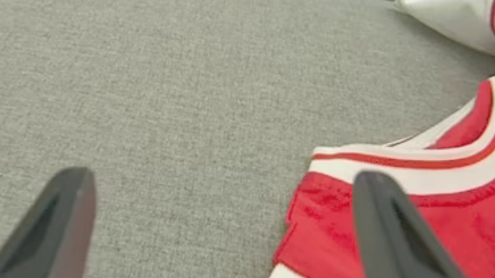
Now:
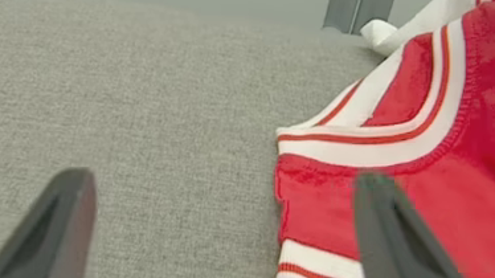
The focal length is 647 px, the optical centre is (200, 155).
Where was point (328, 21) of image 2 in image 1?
out of view
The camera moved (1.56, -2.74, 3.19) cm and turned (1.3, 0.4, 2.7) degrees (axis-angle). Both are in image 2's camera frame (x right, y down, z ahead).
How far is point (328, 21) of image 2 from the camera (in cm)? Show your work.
Same point in image 1: out of view, so can't triangulate
Estimated depth: about 74.9 cm
